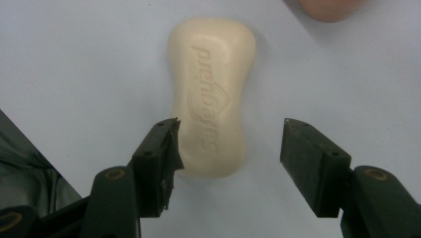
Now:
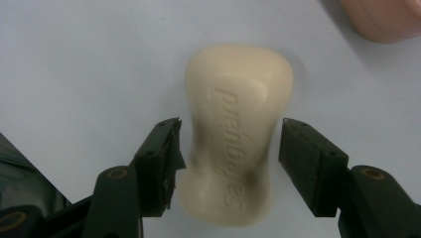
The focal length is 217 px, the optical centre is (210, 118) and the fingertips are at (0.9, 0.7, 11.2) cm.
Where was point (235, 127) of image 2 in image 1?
[208, 77]
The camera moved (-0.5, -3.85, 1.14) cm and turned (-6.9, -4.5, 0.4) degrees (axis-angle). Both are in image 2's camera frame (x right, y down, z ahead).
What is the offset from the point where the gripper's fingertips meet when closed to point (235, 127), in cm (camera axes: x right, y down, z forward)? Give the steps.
Match in image 1: (208, 77)
Lens distortion: small
With the camera's turn undone = (208, 77) rotated by (6.9, 4.5, -0.4) degrees = (225, 49)
Disparity in y = 49 − 127 = -78 px
Pixels from centre = 49 − 118 = -69 px
Depth = (focal length × move down − pixels from centre × move ahead) / disparity = (217 × (-3.85) − (-69) × 1.14) / (-78) = (-835.45 − (-78.66)) / (-78) = -756.79 / (-78) = 9.7 cm
Right of the camera = (x − centre x) × depth / focal length = (235 − 210) × 9.7 / 217 = 1.1 cm
Down from the camera = (y − centre y) × depth / focal length = (127 − 118) × 9.7 / 217 = 0.4 cm
Offset = (right, down, depth) − fingertips = (1.1, 0.4, 9.7) − (0.9, 0.7, 11.2) = (0.2, -0.3, -1.5) cm
Between the fingers? yes
